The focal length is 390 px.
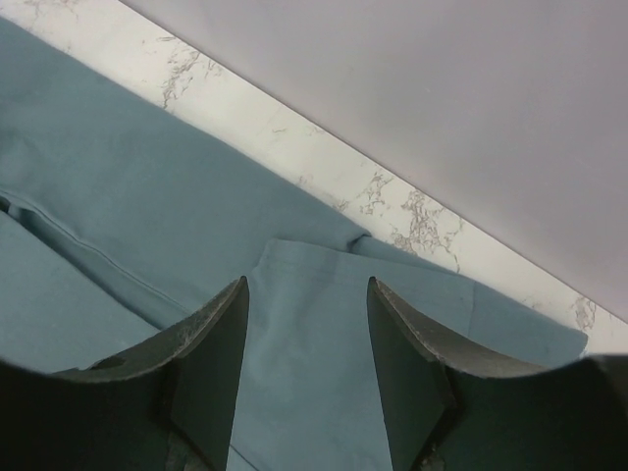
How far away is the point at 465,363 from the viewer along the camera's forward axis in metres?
0.071

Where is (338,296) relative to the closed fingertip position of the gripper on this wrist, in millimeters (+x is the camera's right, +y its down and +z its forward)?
(23, 28, 163)

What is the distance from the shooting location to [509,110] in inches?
8.92

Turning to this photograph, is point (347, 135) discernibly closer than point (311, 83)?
No

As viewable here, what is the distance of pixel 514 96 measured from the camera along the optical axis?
0.217 m

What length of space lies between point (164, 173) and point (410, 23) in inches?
8.94

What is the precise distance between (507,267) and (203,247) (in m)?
0.260

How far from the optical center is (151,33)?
0.376 meters

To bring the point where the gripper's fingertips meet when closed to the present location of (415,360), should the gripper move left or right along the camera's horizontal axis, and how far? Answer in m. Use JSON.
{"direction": "right", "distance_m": 0.024}

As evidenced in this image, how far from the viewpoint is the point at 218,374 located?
0.100 metres

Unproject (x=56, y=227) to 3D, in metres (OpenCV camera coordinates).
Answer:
(-0.209, -0.008, 0.310)

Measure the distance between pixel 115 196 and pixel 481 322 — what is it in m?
0.323

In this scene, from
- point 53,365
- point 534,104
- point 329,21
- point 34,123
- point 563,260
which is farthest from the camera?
point 34,123

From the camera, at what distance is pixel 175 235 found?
316 millimetres

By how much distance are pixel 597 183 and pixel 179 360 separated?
0.851ft

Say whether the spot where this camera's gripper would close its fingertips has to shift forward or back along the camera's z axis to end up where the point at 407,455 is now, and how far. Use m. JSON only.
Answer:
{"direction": "back", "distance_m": 0.060}

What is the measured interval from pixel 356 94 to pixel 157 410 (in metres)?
0.279

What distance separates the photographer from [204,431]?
0.087 m

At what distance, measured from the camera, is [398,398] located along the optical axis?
3.81 inches

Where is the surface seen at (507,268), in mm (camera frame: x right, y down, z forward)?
(170, 28, 331)

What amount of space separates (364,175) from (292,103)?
0.316ft

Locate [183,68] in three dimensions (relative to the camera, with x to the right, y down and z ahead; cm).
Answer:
(-12.4, -16.2, 36.6)

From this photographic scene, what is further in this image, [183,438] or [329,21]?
[329,21]

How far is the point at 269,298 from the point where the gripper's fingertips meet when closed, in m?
0.163

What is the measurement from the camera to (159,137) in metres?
0.342

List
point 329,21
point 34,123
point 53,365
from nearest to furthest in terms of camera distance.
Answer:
point 329,21
point 53,365
point 34,123

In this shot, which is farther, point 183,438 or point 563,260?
point 563,260
